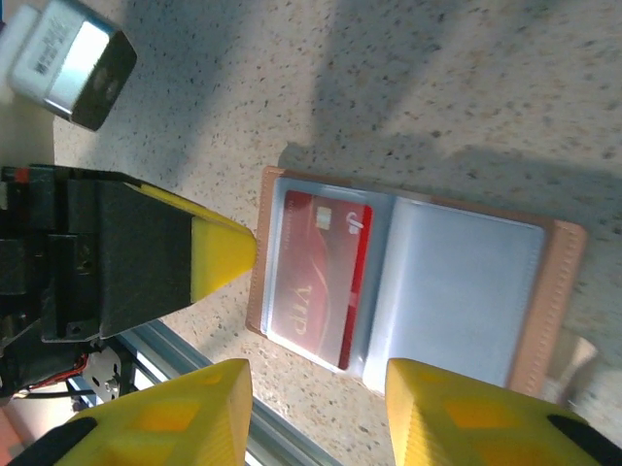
How far must the end effector move forward until its tips are level with the red credit card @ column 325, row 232 in centimeters?
10.6
Q: lateral offset of the red credit card from the end effector's fingertips. Report lengths in centimeters. Positive means left.
-0.4
